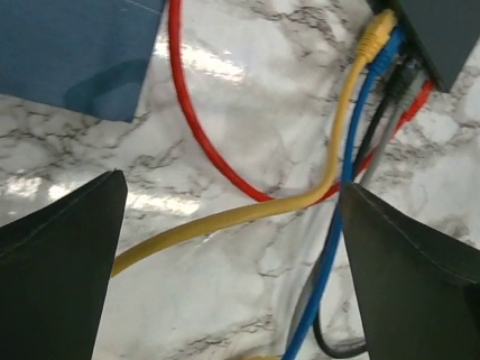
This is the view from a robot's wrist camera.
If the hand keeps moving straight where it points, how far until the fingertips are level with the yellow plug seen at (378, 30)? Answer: 143 millimeters
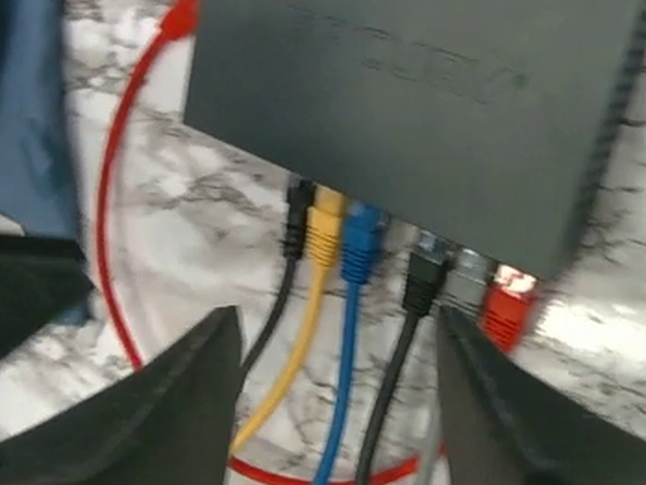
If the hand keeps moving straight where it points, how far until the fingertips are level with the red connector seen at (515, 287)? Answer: 52 millimeters
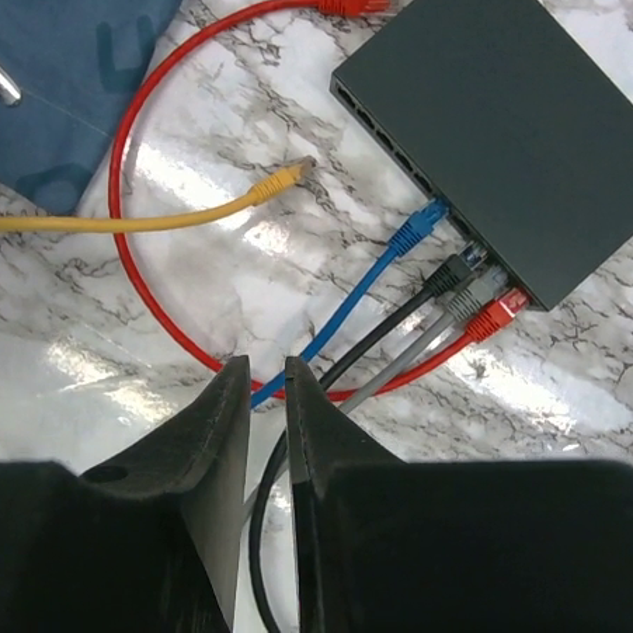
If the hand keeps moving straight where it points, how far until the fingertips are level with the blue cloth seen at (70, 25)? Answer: 208 millimeters
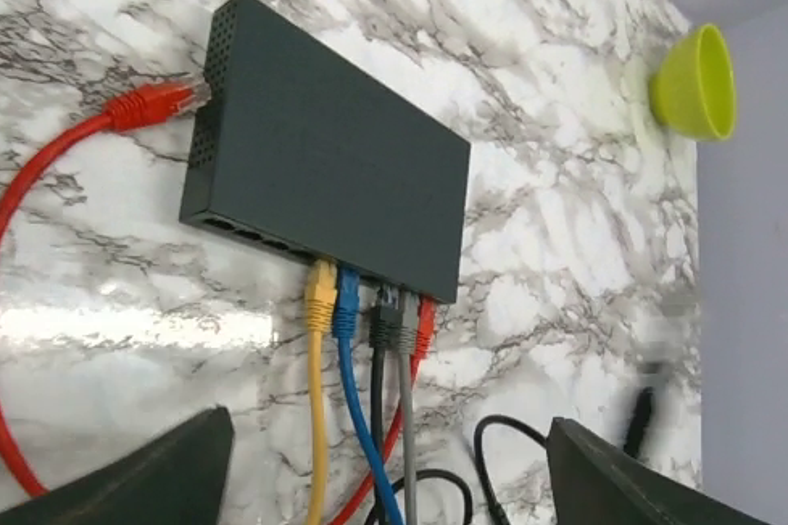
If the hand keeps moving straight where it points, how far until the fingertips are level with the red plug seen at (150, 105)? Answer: 152 millimeters
